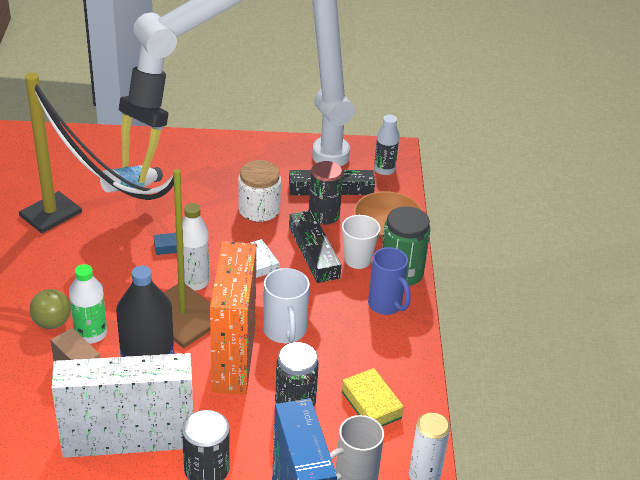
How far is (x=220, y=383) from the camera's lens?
1.938 m

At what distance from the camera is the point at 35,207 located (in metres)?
2.287

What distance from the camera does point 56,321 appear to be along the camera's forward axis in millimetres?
2017

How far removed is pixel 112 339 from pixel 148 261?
8.64 inches

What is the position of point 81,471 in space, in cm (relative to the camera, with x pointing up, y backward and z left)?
(-37.7, -181.4, 38.8)

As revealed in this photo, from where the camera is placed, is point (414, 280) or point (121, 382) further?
point (414, 280)

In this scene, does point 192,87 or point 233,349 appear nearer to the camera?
point 233,349

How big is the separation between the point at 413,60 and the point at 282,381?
2.380 metres

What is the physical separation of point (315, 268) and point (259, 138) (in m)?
0.481

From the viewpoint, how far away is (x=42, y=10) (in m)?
4.178

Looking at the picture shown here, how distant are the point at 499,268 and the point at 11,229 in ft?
4.902

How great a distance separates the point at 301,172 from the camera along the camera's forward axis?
2386 millimetres

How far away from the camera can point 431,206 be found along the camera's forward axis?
341.2 centimetres

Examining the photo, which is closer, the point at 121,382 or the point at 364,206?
the point at 121,382

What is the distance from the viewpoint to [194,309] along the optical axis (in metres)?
2.087

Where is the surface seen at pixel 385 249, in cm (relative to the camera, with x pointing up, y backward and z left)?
(-1.8, -209.7, -12.3)

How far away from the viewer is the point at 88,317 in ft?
6.514

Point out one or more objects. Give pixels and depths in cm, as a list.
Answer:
- sponge (372,397): 192.2 cm
- mug (285,312): 200.2 cm
